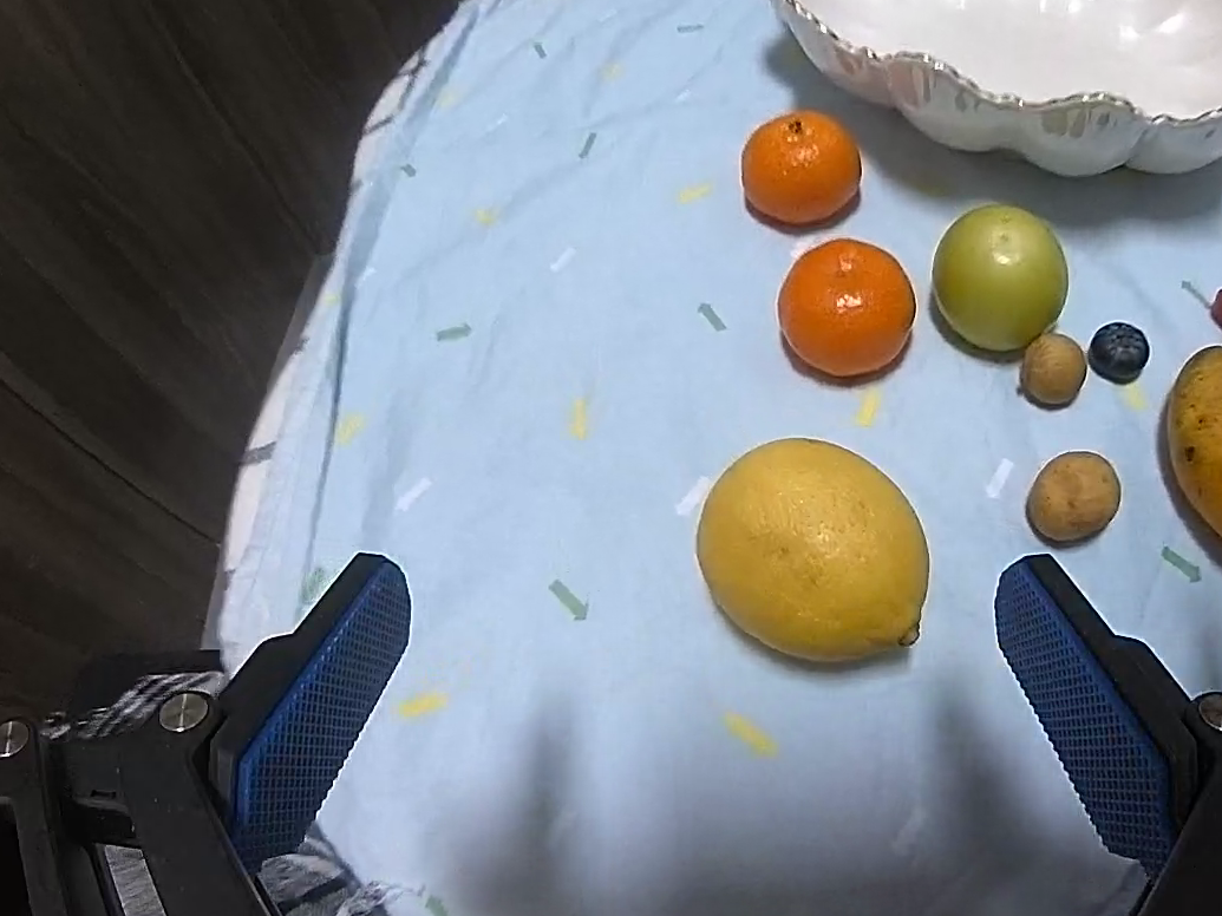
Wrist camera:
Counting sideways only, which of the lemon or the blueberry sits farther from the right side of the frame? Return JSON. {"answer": "the lemon"}
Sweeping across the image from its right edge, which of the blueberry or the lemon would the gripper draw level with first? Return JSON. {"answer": "the blueberry"}
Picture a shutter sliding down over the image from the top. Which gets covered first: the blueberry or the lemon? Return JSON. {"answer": "the blueberry"}
